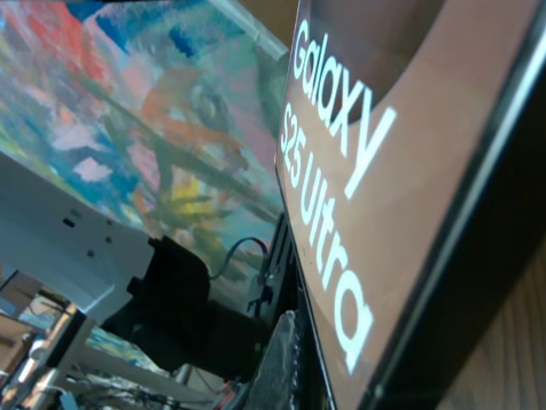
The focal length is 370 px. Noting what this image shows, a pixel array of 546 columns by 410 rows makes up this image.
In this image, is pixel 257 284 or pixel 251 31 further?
pixel 251 31

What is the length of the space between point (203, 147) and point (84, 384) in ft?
2.947

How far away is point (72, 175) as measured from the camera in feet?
4.209

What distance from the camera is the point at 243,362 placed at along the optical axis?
1.133ft

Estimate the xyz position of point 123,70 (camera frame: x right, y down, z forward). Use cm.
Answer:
(-34.8, -31.5, 89.8)

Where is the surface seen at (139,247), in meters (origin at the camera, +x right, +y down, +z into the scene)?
(-0.106, 0.034, 0.307)

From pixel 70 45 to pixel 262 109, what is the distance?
1.516 ft

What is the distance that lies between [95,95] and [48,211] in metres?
0.823

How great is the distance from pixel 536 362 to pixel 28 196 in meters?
0.331

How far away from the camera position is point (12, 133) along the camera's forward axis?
1.200m

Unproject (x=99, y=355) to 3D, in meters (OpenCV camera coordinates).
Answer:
(-0.580, 0.505, 1.296)

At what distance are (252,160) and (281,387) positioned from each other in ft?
3.154

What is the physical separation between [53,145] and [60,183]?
19.6 centimetres

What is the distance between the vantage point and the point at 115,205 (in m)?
1.360

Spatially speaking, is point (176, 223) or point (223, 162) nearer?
point (223, 162)

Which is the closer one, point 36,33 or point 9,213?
point 9,213

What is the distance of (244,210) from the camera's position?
1.192m

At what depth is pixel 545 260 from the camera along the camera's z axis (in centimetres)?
21.6

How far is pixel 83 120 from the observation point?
106.6 centimetres

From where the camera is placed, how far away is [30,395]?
4.140 feet

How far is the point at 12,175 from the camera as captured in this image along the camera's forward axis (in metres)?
0.265

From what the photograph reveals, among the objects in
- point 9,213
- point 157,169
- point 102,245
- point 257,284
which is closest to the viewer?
point 9,213

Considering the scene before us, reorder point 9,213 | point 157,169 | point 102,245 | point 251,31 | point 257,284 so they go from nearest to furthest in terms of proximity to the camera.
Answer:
point 9,213
point 102,245
point 257,284
point 251,31
point 157,169
